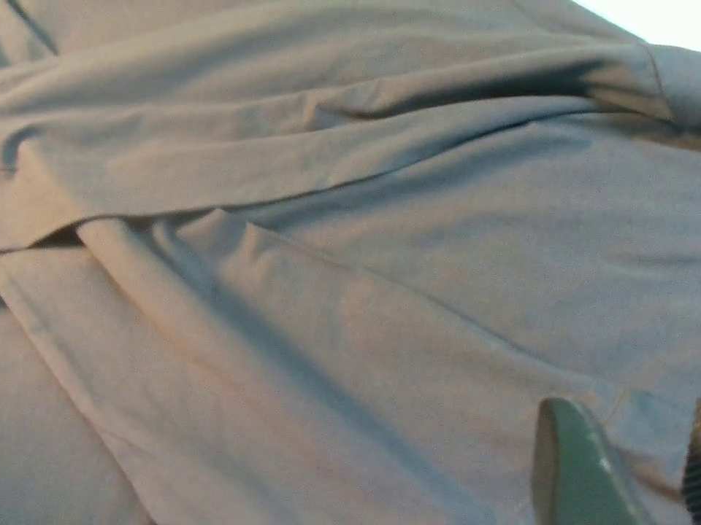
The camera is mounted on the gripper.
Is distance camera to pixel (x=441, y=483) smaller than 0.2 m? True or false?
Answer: false
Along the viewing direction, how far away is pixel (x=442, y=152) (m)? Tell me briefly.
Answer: About 0.386 m.
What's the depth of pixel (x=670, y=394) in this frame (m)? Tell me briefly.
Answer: It's 0.319 m away.
